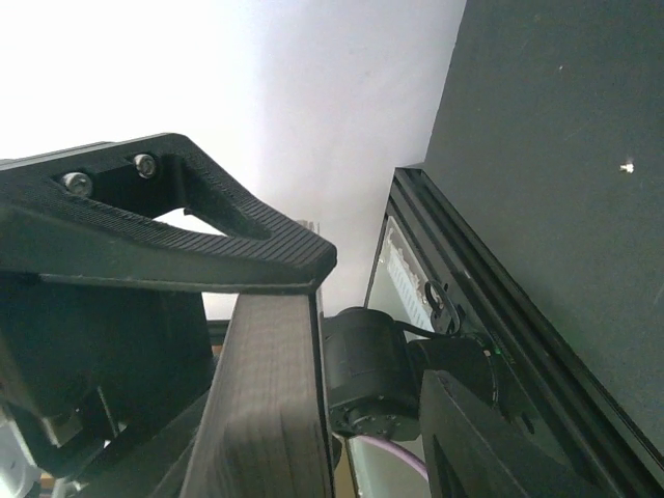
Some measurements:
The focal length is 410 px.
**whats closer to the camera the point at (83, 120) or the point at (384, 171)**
the point at (83, 120)

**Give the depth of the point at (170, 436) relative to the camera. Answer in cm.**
6.3 cm

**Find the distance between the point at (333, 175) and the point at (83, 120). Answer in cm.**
31.5 cm

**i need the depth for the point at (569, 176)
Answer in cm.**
25.9 cm

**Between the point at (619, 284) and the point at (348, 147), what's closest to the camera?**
the point at (619, 284)

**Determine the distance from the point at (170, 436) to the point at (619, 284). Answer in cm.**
24.5 cm

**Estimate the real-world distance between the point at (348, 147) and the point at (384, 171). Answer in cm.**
6.5 cm

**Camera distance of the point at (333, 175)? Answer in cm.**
56.3 cm

